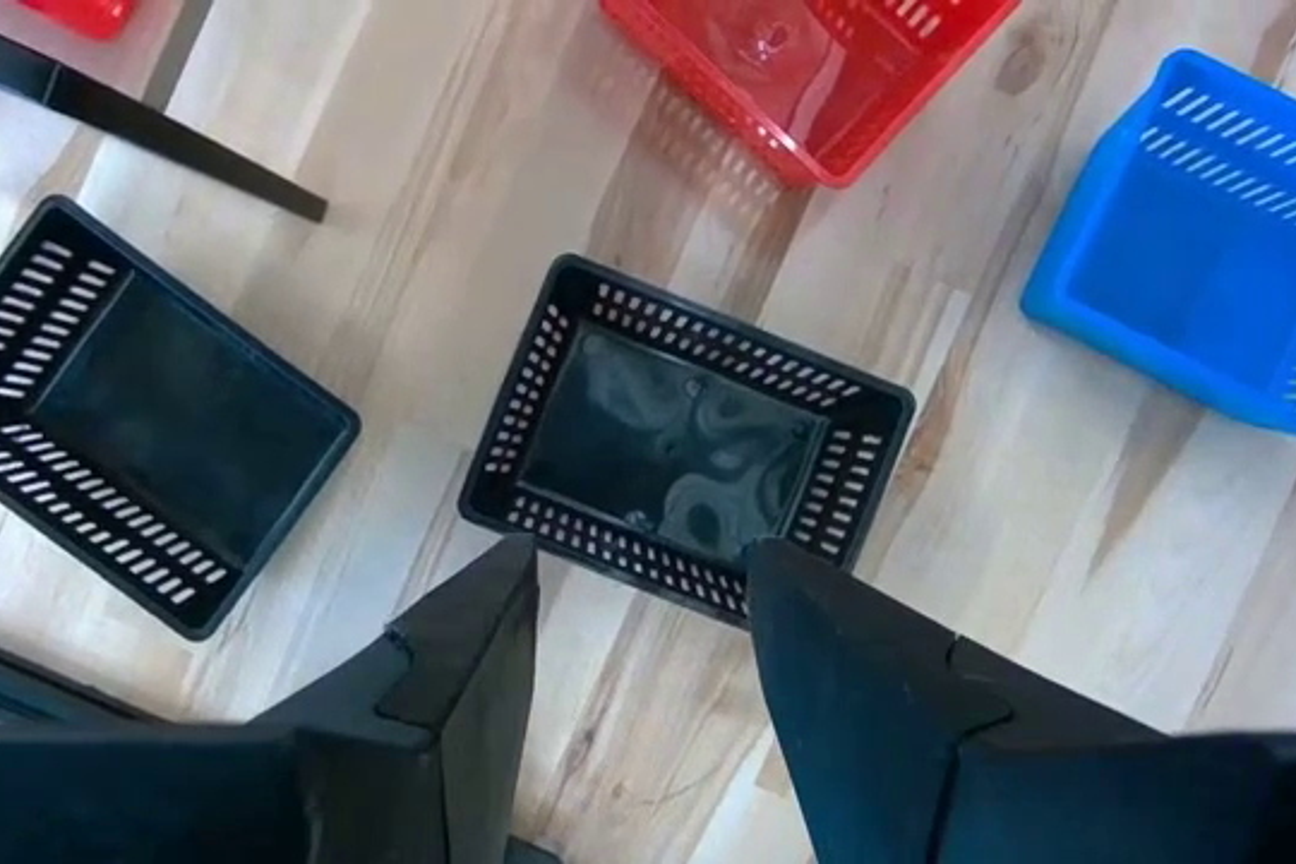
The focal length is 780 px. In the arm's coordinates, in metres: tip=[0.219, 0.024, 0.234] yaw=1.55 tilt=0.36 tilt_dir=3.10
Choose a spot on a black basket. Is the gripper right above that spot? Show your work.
Black basket: at (690, 445)
Going straight down, the gripper lands at: (606, 488)
Error right in the image ≈ 0.040 m
Error up in the image ≈ 0.020 m
Image right, in the arm's axes = (cos(yaw), sin(yaw)) = (cos(1.55), sin(1.55)) = (0.021, 1.000)
Image up, in the arm's axes = (-sin(yaw), cos(yaw)) = (-1.000, 0.021)
Move = error right × image right + error up × image up = 0.040 × (0.021, 1.000) + 0.020 × (-1.000, 0.021) = (-0.019, 0.040) m
Target = tip + move = (0.219, 0.024) + (-0.019, 0.040) = (0.200, 0.064) m
Distance to move = √((-0.019)² + 0.040²) = 0.044 m
Lined up (within 0.02 m)? 0.044 ≥ 0.02, so no
